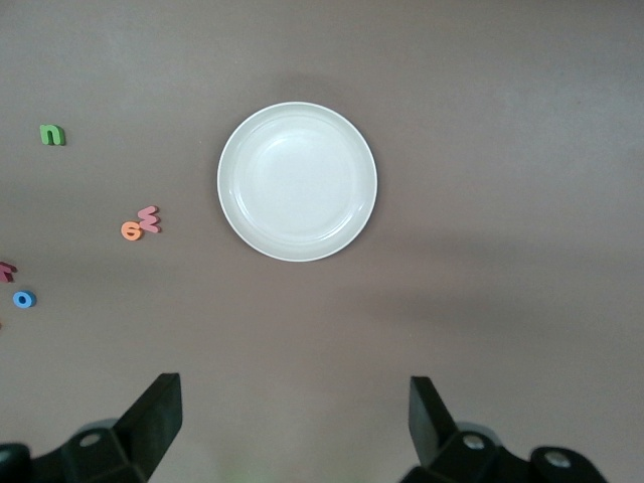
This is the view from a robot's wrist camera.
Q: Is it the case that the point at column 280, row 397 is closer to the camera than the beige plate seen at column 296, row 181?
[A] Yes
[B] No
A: B
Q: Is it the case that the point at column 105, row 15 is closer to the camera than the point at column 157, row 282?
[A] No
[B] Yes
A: B
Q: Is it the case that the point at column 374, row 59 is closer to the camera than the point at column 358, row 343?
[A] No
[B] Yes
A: B
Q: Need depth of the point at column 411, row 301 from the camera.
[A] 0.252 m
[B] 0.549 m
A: B
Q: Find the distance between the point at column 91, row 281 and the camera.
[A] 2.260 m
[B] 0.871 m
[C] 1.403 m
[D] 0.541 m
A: D
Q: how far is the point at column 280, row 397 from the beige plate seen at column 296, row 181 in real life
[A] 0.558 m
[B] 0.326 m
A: B
